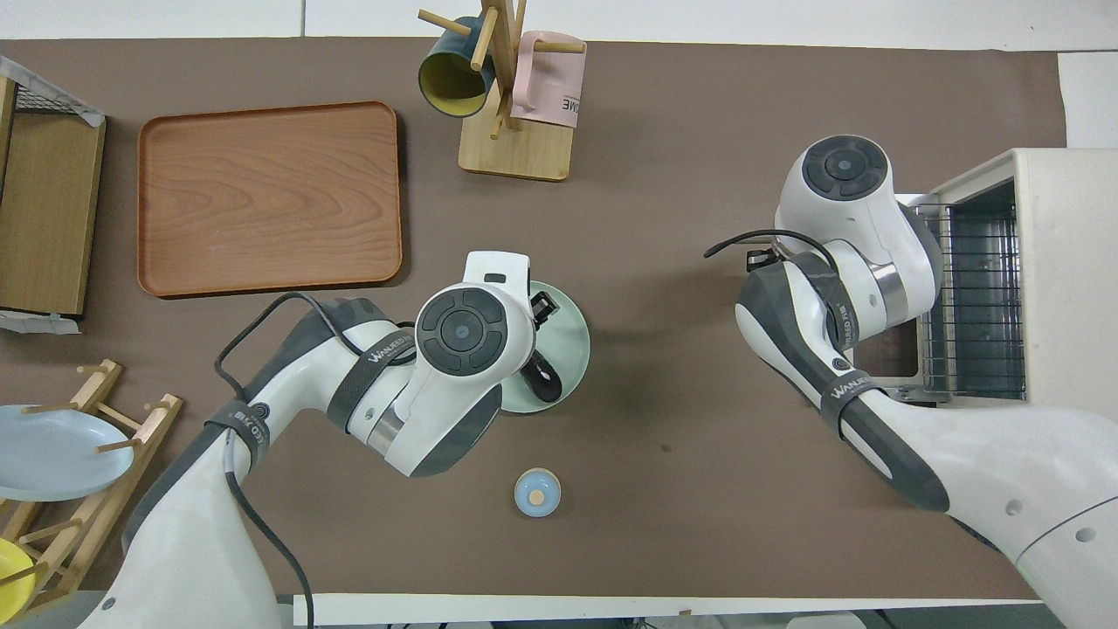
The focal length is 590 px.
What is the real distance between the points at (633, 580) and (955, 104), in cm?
83.7
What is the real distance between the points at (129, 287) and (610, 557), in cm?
78.1
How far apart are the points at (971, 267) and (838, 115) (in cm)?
28.7
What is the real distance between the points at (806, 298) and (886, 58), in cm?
57.8
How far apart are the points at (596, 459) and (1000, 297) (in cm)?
60.8
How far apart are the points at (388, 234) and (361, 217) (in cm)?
4.6
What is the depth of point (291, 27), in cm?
88.9
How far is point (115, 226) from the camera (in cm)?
86.5
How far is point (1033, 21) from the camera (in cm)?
89.5
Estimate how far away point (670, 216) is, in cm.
87.2
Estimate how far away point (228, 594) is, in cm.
35.6
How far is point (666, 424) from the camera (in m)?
0.84
